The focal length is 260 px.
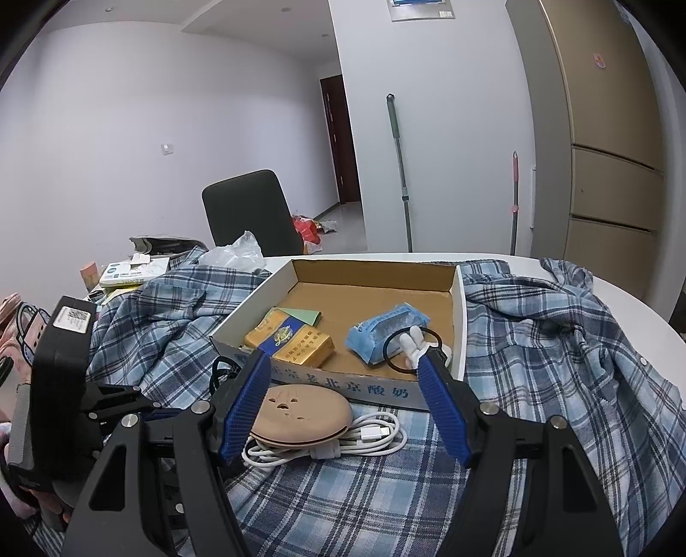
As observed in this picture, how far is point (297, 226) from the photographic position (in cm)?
246.5

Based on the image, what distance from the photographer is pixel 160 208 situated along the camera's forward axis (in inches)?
56.08

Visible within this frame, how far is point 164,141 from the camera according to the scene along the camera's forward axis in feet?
4.350

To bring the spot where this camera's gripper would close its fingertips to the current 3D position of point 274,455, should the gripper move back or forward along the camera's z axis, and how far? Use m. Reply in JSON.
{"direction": "forward", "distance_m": 0.023}

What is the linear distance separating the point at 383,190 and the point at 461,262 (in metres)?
1.032

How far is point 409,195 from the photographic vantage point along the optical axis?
4.186 ft

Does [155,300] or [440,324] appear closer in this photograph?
[440,324]

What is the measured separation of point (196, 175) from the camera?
5.480 feet

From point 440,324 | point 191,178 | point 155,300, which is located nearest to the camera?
point 440,324

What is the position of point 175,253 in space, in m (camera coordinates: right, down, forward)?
(-0.411, -0.082, 0.553)

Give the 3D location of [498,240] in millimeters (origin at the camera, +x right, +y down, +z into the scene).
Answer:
(829, -242, 1202)

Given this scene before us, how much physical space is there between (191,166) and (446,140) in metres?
1.747

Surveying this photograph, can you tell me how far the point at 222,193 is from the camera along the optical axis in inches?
38.03

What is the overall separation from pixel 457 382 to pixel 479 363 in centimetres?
16.3

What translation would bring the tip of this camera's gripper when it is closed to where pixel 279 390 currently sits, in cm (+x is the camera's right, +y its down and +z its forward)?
(-5.1, 4.8, 6.9)

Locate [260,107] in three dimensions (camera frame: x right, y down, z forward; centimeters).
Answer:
(-84.8, -187.7, 220.3)

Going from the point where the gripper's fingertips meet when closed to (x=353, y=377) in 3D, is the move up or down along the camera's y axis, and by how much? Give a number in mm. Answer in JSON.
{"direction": "down", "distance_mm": 31}

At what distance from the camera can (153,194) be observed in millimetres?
1349

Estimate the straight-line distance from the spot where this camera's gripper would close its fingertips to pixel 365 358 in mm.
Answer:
109

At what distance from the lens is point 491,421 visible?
6.5cm

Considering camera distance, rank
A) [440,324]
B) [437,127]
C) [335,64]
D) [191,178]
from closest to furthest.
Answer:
[440,324] → [437,127] → [191,178] → [335,64]

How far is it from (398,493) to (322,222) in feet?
10.910

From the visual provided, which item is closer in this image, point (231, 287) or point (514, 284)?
point (514, 284)

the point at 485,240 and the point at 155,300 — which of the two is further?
the point at 485,240

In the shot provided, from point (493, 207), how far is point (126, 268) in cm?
147.1

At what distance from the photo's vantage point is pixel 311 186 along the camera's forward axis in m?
3.331

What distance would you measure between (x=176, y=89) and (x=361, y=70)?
1.424 metres
